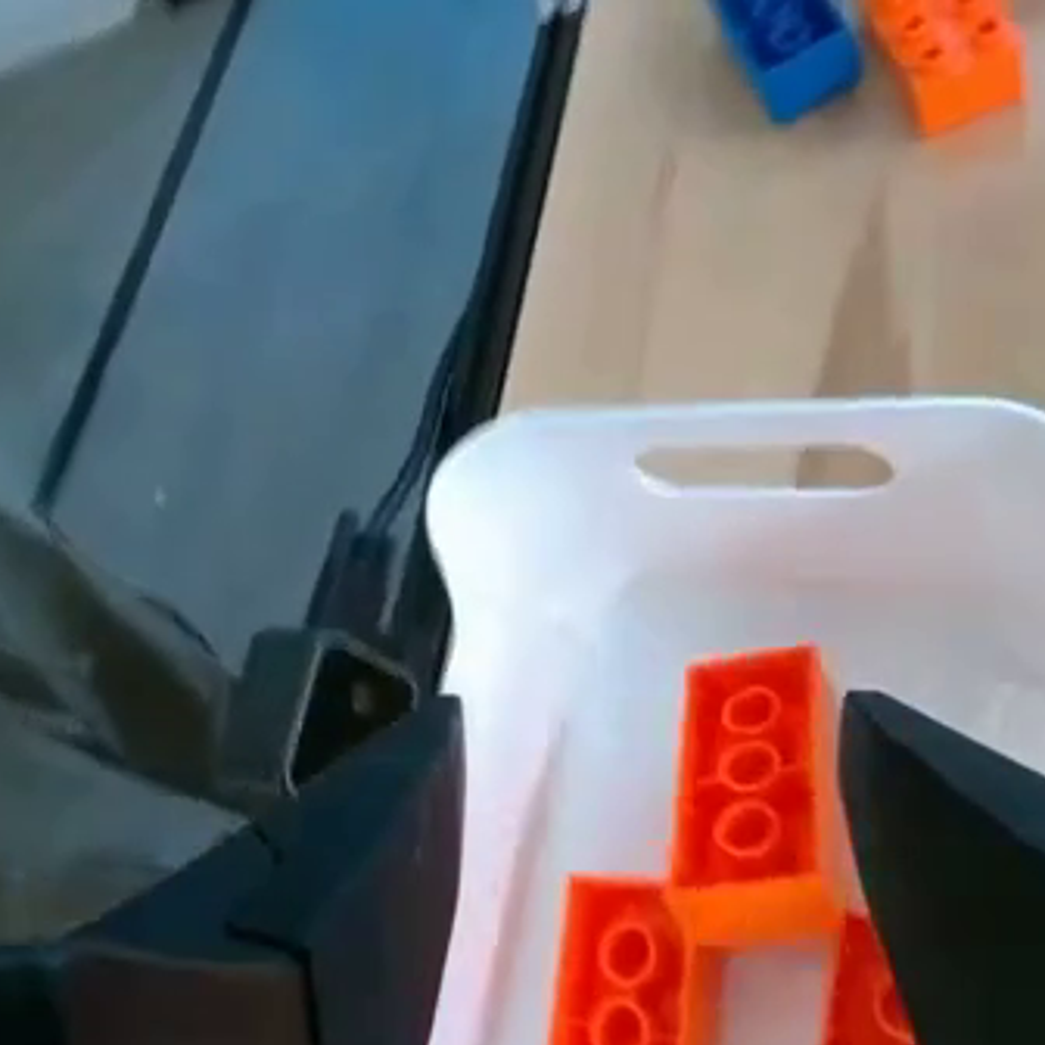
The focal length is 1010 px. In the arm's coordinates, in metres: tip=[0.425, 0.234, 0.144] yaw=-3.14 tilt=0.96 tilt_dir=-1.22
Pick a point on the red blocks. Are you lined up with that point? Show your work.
Red blocks: pixel (751, 797)
Where the gripper would land if lowered straight down: (889, 942)
Error right in the picture ≈ -0.017 m
Error up in the picture ≈ 0.024 m
Picture right, in the arm's axes = (cos(yaw), sin(yaw)) = (cos(-3.14), sin(-3.14)) = (-1.000, -0.002)
Picture up, in the arm's axes = (-sin(yaw), cos(yaw)) = (0.002, -1.000)
Move = error right · picture right + error up · picture up = -0.017 · (-1.000, -0.002) + 0.024 · (0.002, -1.000) = (0.017, -0.024) m
New position = tip + move = (0.425, 0.234) + (0.017, -0.024) = (0.442, 0.210) m
Distance to move = √(0.017² + (-0.024)²) = 0.029 m
Lined up (within 0.02 m)? 0.029 ≥ 0.02, so no
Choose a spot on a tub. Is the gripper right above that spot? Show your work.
Tub: pixel (1040, 533)
Where the gripper would land if lowered straight down: (889, 942)
Error right in the picture ≈ 0.047 m
Error up in the picture ≈ 0.064 m
Picture right, in the arm's axes = (cos(yaw), sin(yaw)) = (cos(-3.14), sin(-3.14)) = (-1.000, -0.002)
Picture up, in the arm's axes = (-sin(yaw), cos(yaw)) = (0.002, -1.000)
Move = error right · picture right + error up · picture up = 0.047 · (-1.000, -0.002) + 0.064 · (0.002, -1.000) = (-0.047, -0.064) m
New position = tip + move = (0.425, 0.234) + (-0.047, -0.064) = (0.378, 0.170) m
Distance to move = √((-0.047)² + (-0.064)²) = 0.079 m
Lined up (within 0.02 m)? 0.079 ≥ 0.02, so no
